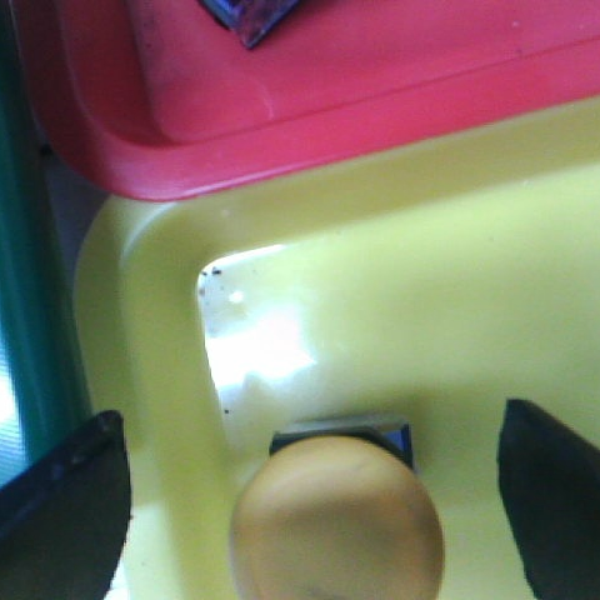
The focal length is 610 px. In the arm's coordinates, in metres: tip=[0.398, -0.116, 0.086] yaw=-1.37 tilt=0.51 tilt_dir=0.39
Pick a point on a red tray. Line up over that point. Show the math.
Red tray: at (151, 96)
Going straight down, the gripper lands at: (326, 454)
Error right in the image ≈ -0.059 m
Error up in the image ≈ 0.102 m
Image right, in the arm's axes = (cos(yaw), sin(yaw)) = (cos(-1.37), sin(-1.37)) = (0.199, -0.980)
Image up, in the arm's axes = (-sin(yaw), cos(yaw)) = (0.980, 0.199)
Move = error right × image right + error up × image up = -0.059 × (0.199, -0.980) + 0.102 × (0.980, 0.199) = (0.088, 0.078) m
Goal = tip + move = (0.398, -0.116) + (0.088, 0.078) = (0.486, -0.038) m
Length of the move = √(0.088² + 0.078²) = 0.118 m
Lined up already (within 0.02 m)? 0.118 ≥ 0.02, so no
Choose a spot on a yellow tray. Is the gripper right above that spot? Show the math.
Yellow tray: at (434, 280)
Going straight down, the gripper lands at: (326, 454)
Error right in the image ≈ 0.027 m
Error up in the image ≈ 0.041 m
Image right, in the arm's axes = (cos(yaw), sin(yaw)) = (cos(-1.37), sin(-1.37)) = (0.199, -0.980)
Image up, in the arm's axes = (-sin(yaw), cos(yaw)) = (0.980, 0.199)
Move = error right × image right + error up × image up = 0.027 × (0.199, -0.980) + 0.041 × (0.980, 0.199) = (0.046, -0.018) m
Goal = tip + move = (0.398, -0.116) + (0.046, -0.018) = (0.444, -0.134) m
Length of the move = √(0.046² + (-0.018)²) = 0.049 m
Lined up (within 0.02 m)? 0.049 ≥ 0.02, so no
